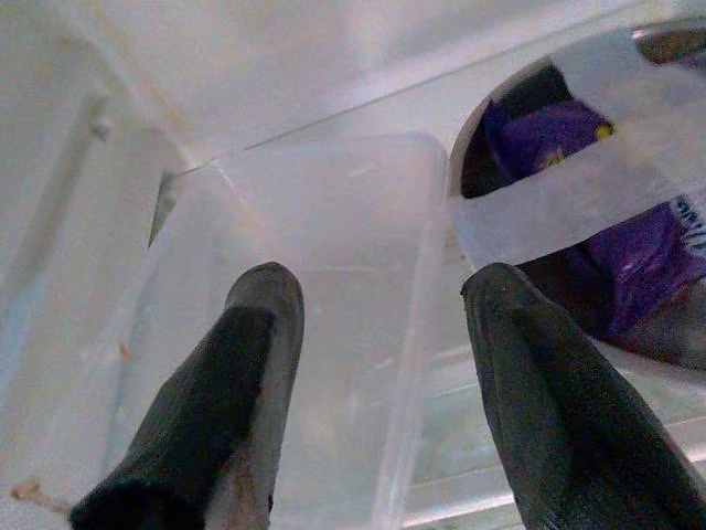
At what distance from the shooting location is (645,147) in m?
0.162

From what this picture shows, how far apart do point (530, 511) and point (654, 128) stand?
15.7 cm

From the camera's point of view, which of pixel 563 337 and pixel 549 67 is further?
pixel 549 67

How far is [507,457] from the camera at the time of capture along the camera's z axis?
0.246ft

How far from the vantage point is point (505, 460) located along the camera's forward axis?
7.7cm

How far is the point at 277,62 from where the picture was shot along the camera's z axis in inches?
11.53

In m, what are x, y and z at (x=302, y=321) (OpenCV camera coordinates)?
(-0.011, 0.013, 0.098)

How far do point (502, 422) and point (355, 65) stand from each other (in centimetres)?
27.3

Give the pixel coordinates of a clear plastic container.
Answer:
[320,254]

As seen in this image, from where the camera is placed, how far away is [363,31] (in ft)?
0.918

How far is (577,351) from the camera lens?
66 millimetres

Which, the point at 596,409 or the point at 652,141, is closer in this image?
the point at 596,409

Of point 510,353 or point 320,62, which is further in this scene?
point 320,62

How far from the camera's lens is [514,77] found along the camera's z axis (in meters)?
0.216

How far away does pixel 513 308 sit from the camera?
3.05 inches

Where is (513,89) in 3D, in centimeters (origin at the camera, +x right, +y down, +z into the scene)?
(7.7, -8.3, 21.4)
